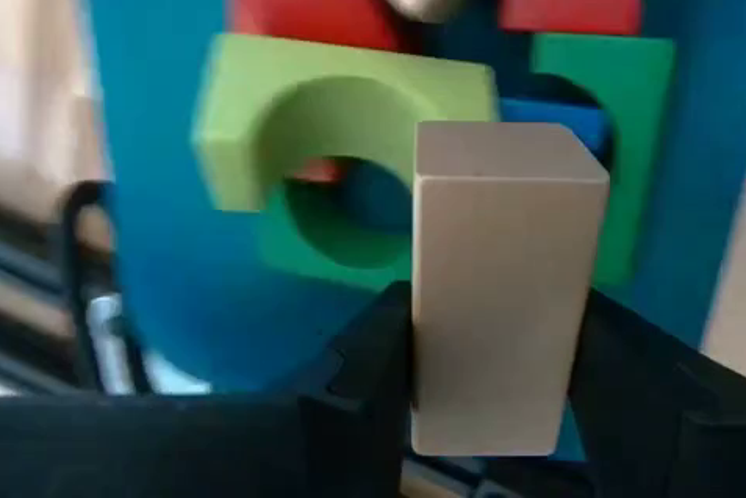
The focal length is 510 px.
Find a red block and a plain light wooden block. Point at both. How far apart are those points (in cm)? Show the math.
Red block: at (555, 2), depth ≈ 9.8 cm
Plain light wooden block: at (510, 177), depth ≈ 7.3 cm
Gap in the image plane ≈ 3.9 cm
Depth gap = 9.8 - 7.3 = 2.5 cm
Straight-line distance = √(gap in the image plane² + depth gap²) = √(3.9² + 2.5²) = 4.6 cm
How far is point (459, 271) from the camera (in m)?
0.080
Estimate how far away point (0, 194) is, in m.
0.193
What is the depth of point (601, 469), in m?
0.082
